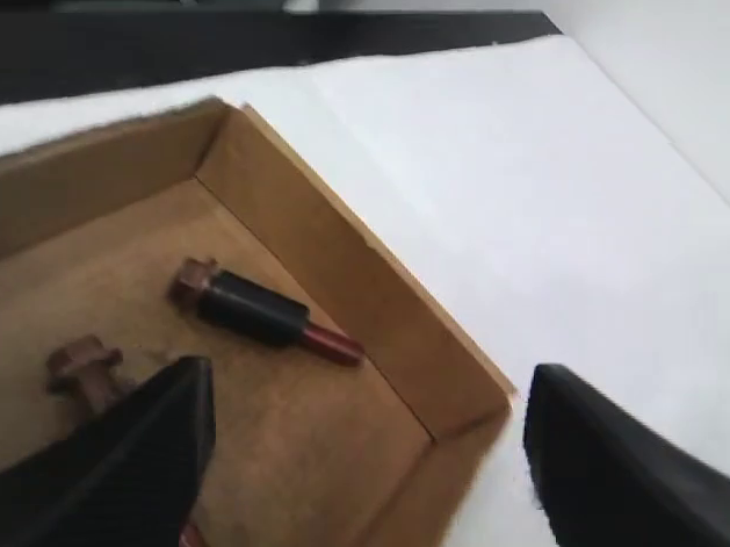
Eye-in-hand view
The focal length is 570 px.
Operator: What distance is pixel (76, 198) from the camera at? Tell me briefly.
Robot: 0.175 m.
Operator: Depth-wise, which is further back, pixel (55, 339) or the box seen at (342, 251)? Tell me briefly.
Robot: The box seen at (342, 251) lies farther out.
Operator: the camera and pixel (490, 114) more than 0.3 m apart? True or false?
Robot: true
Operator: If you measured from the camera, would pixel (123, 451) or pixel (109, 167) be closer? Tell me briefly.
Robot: Pixel (123, 451), it seems.
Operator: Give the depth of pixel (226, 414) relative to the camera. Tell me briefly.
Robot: Pixel (226, 414) sits about 0.181 m away.
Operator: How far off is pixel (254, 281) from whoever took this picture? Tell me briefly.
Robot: It's about 0.210 m away.
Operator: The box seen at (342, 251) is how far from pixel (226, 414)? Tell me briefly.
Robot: Somewhere around 0.066 m.
